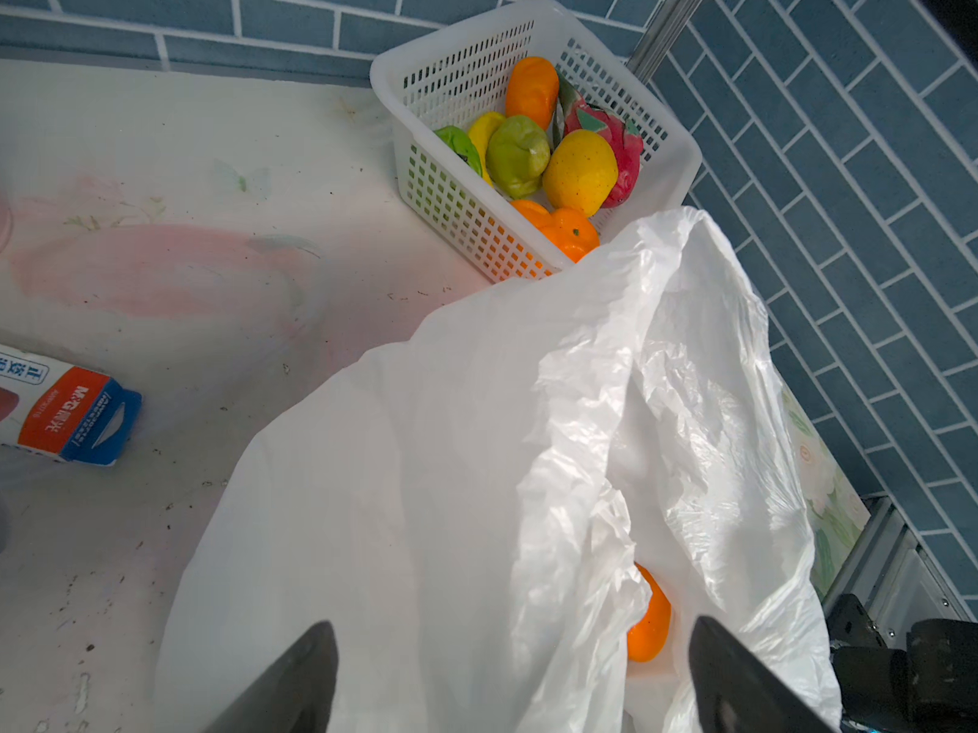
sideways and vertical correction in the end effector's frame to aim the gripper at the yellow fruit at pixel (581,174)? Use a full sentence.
The sideways and vertical offset from the gripper's axis to the yellow fruit at pixel (581,174) is 6.8 cm right and 8.5 cm up.
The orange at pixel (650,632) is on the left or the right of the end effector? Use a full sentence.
For alignment with the orange at pixel (650,632), the direction of travel is right.
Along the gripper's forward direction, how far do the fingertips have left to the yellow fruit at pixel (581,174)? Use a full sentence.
The approach-axis offset between the TCP and the yellow fruit at pixel (581,174) is 39.2 cm.
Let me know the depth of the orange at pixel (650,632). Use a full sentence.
From the lens, the orange at pixel (650,632) is about 28.4 cm away.
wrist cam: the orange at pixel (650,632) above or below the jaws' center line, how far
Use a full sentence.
In the wrist view, the vertical jog that puts the tool tip in line with the orange at pixel (650,632) is 17.9 cm down.
